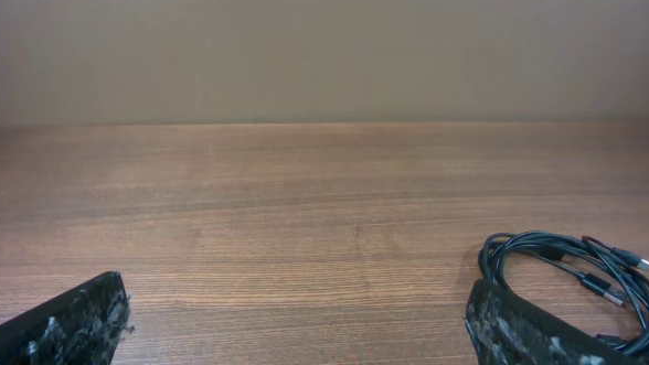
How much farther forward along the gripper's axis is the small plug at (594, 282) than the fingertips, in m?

Still 0.163 metres.

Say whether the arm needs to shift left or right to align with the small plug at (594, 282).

I'd say right.

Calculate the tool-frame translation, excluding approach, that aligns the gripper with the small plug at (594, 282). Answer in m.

It's 0.256 metres to the right and 0.154 metres down.

